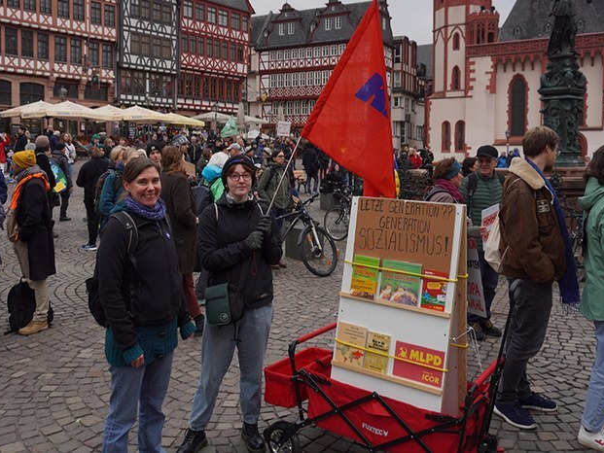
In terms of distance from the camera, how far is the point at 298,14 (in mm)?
64936

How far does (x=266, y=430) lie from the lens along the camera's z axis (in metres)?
3.95

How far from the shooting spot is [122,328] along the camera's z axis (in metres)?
3.27

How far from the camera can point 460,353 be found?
3411mm

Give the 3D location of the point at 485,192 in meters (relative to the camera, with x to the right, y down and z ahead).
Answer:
(1.94, -0.35, 6.76)

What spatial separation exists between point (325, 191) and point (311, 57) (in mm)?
49187

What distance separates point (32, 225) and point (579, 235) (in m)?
6.18

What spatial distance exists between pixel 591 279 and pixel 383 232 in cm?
148

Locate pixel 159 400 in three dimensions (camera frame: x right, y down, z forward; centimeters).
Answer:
(-82, 101, 370)

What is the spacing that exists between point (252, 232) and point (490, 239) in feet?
5.93

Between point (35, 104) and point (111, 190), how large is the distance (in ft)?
69.1

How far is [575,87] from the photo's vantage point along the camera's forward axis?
14144 mm

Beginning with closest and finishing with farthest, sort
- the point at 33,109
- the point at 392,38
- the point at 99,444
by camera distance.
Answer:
the point at 99,444 → the point at 33,109 → the point at 392,38

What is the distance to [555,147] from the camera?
4.43 m

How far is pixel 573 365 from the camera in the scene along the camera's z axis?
573 cm

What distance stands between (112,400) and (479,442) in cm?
203

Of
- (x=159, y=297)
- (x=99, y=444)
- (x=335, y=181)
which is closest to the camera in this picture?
(x=159, y=297)

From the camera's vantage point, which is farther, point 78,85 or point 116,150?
point 78,85

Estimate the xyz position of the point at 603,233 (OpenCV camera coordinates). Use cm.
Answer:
(184, 4, 390)

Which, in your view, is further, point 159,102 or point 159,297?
point 159,102

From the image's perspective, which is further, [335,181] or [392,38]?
[392,38]

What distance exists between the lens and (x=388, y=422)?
348cm

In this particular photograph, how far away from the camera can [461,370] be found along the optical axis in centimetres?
345
